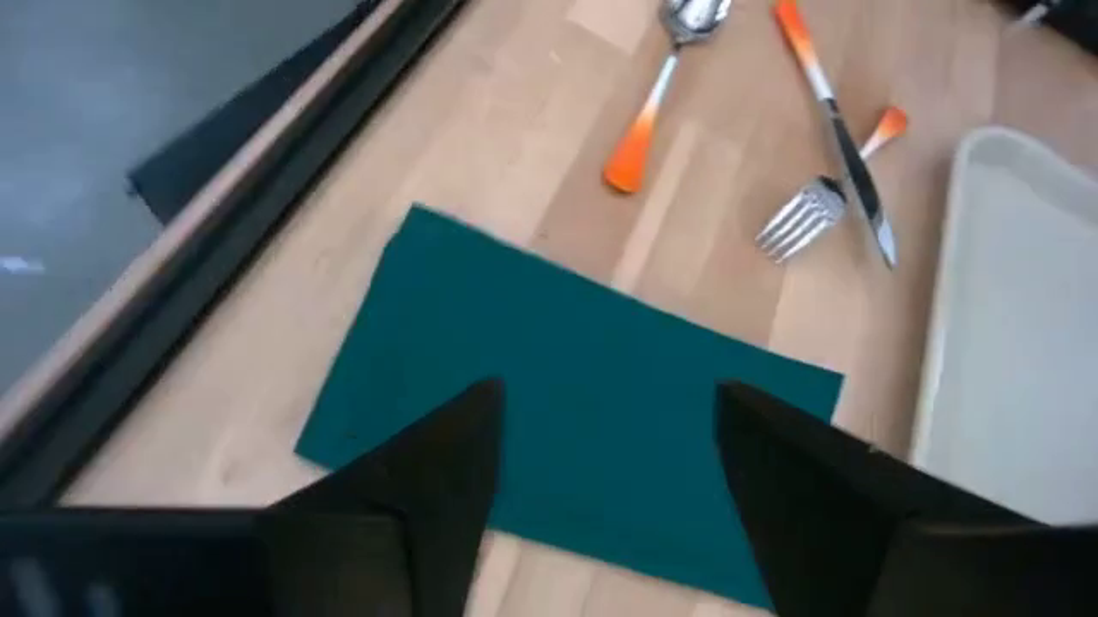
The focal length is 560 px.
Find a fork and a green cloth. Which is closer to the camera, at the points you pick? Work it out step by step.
Fork: at (810, 213), depth ≈ 33.0 cm
Green cloth: at (474, 311), depth ≈ 25.6 cm
Depths: 25.6 < 33.0
Closer: green cloth
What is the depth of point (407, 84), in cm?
29.8
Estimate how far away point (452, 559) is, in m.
0.076
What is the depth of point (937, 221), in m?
0.388
